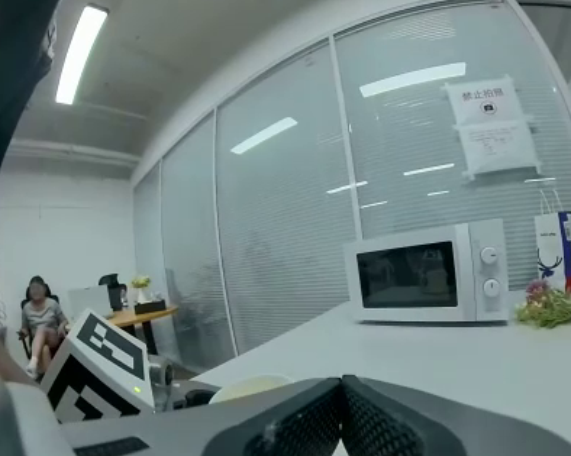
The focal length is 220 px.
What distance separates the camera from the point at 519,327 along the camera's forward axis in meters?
0.272

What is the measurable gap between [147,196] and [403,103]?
2987 millimetres

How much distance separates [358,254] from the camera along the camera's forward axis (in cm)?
59.8

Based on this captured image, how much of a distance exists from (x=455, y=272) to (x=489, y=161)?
641mm

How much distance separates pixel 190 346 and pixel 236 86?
7.896 ft

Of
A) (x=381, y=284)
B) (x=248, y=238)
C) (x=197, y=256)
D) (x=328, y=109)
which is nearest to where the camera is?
(x=381, y=284)

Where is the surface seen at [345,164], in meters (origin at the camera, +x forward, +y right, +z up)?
(1.083, 0.292, 0.330)

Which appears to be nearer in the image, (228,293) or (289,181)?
(289,181)

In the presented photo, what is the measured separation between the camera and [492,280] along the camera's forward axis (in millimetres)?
331

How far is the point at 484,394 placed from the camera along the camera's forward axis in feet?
0.496

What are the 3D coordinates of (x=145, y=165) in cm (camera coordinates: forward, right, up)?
(289.7, -190.0, 87.6)

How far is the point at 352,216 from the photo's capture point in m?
1.034

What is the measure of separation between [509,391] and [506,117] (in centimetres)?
106.5

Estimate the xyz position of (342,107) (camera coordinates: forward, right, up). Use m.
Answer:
(1.117, 0.278, 0.658)

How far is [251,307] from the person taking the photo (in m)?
1.453

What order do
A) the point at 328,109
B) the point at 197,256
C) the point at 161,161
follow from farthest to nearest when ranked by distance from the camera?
the point at 161,161 → the point at 197,256 → the point at 328,109

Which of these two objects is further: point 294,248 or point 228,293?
point 228,293

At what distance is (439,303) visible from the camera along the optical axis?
1.387 feet

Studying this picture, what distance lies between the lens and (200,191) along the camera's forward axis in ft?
6.270

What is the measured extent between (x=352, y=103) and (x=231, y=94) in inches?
44.85

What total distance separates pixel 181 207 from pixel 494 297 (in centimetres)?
232.8

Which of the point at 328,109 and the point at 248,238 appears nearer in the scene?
the point at 328,109

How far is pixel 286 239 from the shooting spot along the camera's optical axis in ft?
4.218
